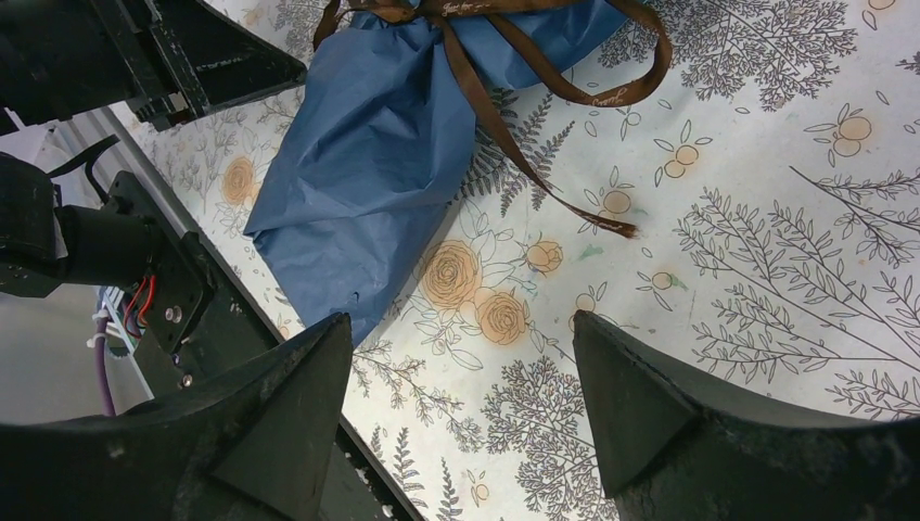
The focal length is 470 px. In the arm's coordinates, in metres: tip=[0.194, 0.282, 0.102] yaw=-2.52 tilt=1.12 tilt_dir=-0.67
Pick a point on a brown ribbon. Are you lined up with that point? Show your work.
Brown ribbon: pixel (614, 97)
Where the gripper would land if lowered vertically: (559, 331)
Offset right in the image ≈ 0.044 m
Offset up in the image ≈ 0.084 m
Image right, in the arm's axes = (cos(yaw), sin(yaw)) = (cos(-2.52), sin(-2.52)) = (-0.813, -0.582)
Image up, in the arm's axes = (-sin(yaw), cos(yaw)) = (0.582, -0.813)
Move = offset right · image right + offset up · image up = 0.044 · (-0.813, -0.582) + 0.084 · (0.582, -0.813) = (0.013, -0.094) m
Target = tip + move = (0.194, 0.282) + (0.013, -0.094) = (0.207, 0.188) m
Distance to move = √(0.013² + (-0.094)²) = 0.095 m
Lined up (within 0.02 m)? 0.095 ≥ 0.02, so no
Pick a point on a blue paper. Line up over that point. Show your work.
Blue paper: pixel (372, 160)
Where the gripper would land if lowered vertically: (559, 331)
Offset right in the image ≈ -0.068 m
Offset up in the image ≈ 0.081 m
Image right, in the arm's axes = (cos(yaw), sin(yaw)) = (cos(-2.52), sin(-2.52)) = (-0.813, -0.582)
Image up, in the arm's axes = (-sin(yaw), cos(yaw)) = (0.582, -0.813)
Move = offset right · image right + offset up · image up = -0.068 · (-0.813, -0.582) + 0.081 · (0.582, -0.813) = (0.102, -0.026) m
Target = tip + move = (0.194, 0.282) + (0.102, -0.026) = (0.296, 0.256) m
Distance to move = √(0.102² + (-0.026)²) = 0.105 m
Lined up already (within 0.02 m)? 0.105 ≥ 0.02, so no
